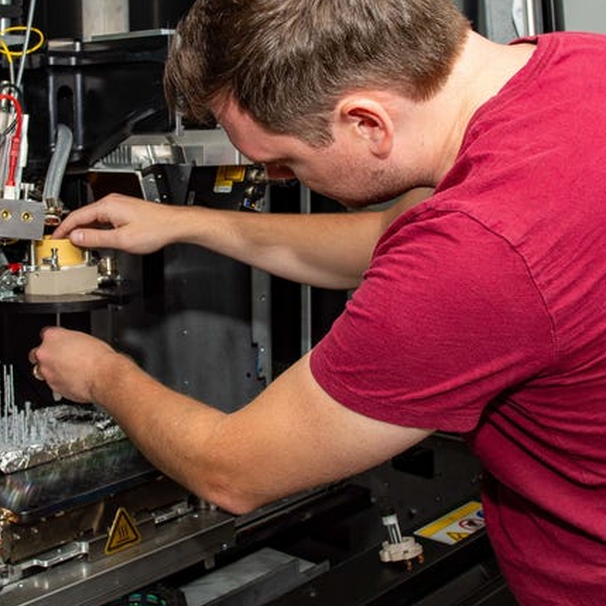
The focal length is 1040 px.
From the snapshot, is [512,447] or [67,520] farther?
[67,520]

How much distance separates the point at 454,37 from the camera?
1241 millimetres

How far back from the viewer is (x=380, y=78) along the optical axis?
120cm

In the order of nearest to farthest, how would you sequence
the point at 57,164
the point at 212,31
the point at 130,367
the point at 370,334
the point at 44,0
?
the point at 370,334
the point at 212,31
the point at 130,367
the point at 57,164
the point at 44,0

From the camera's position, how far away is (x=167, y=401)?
1385mm

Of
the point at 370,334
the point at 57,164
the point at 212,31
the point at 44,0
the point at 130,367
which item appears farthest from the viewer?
the point at 44,0

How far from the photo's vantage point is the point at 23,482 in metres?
1.63

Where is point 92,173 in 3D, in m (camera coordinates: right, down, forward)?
(-0.39, -0.24, 1.94)

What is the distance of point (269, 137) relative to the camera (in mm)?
1287

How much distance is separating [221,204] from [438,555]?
0.80 metres

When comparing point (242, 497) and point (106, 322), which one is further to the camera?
point (106, 322)

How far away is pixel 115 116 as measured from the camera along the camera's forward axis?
1.85m

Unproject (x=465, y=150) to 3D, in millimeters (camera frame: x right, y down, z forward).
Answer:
(175, -164, 1130)

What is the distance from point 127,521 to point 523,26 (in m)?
1.19

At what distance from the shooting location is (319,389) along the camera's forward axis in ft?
3.73

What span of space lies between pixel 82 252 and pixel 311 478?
0.70 meters

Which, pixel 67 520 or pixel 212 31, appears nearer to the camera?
pixel 212 31

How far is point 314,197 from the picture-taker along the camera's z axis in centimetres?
237

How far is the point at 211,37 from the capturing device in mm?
1250

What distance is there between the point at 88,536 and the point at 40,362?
0.99 feet

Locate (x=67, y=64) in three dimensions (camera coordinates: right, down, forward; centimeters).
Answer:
(-41, -41, 179)

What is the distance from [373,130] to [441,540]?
968 millimetres

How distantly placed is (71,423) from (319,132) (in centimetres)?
85
